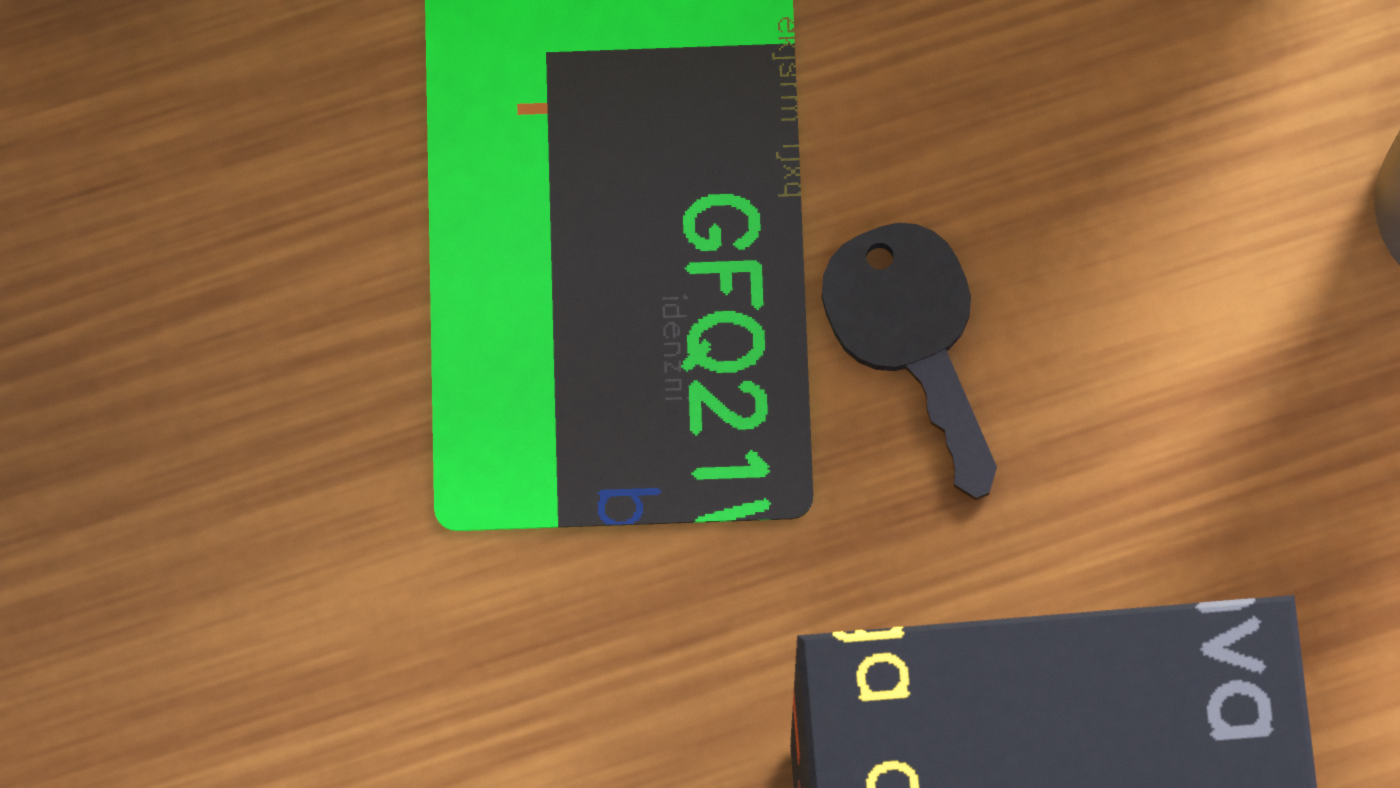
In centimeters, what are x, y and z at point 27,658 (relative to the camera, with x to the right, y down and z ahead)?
(-9.5, 3.7, 55.0)

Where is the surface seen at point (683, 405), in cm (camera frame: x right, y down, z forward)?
(-0.2, 0.2, 55.7)

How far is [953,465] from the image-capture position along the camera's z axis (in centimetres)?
55.4

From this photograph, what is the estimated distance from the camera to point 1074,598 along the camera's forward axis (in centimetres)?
55.0

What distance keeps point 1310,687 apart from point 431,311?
0.136 meters

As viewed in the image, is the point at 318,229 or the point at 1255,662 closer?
the point at 1255,662

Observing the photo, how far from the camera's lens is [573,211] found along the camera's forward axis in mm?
564

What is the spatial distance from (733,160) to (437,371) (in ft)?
0.174

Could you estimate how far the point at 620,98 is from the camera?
0.568m

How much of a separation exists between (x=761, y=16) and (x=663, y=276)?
1.65 inches

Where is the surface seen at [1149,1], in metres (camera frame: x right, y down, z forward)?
(0.066, -0.058, 0.571)

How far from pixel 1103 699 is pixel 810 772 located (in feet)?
0.116

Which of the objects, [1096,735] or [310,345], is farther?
[310,345]

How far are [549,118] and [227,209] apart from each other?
1.91 inches

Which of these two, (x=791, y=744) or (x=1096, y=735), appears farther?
(x=791, y=744)

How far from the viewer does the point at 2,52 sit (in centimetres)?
57.1

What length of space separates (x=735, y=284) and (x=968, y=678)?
118mm

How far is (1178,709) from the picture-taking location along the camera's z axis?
1.495ft

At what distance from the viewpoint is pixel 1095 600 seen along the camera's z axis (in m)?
0.550

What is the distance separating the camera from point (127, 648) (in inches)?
21.66

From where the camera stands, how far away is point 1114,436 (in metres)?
0.555
